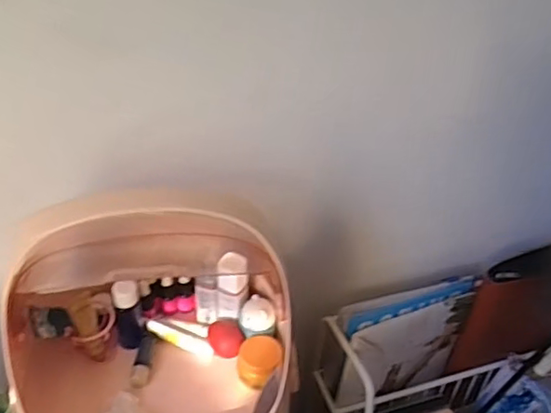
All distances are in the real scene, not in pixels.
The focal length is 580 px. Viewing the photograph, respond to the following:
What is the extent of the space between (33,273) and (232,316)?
0.23 meters

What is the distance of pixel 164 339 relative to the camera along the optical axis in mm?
718

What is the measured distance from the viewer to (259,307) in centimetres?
69.1

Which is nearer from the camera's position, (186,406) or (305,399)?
(186,406)

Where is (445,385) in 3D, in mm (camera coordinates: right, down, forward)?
(282, 298, 970)

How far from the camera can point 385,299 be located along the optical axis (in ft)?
2.87

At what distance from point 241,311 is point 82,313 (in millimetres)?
180

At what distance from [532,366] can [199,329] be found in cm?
54.6

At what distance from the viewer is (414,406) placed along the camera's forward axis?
92.8 centimetres

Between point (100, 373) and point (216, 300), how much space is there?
0.16 m

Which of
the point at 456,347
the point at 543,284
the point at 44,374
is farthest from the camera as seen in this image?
the point at 456,347

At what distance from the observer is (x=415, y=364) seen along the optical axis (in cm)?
93.8

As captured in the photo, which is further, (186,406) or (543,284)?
(543,284)

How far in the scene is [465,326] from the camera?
923 millimetres

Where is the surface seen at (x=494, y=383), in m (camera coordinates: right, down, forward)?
(0.368, 0.297, 0.979)

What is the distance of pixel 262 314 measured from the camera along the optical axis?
68.6 cm

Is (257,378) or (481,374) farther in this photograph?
(481,374)

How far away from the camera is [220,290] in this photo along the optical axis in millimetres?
695

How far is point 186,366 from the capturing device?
701mm

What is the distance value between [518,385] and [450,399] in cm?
12.1

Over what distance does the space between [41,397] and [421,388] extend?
605 millimetres

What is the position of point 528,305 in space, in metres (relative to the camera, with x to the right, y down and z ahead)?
(0.374, 0.147, 0.865)

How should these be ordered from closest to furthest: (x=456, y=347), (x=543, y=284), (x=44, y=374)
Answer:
(x=44, y=374) < (x=543, y=284) < (x=456, y=347)
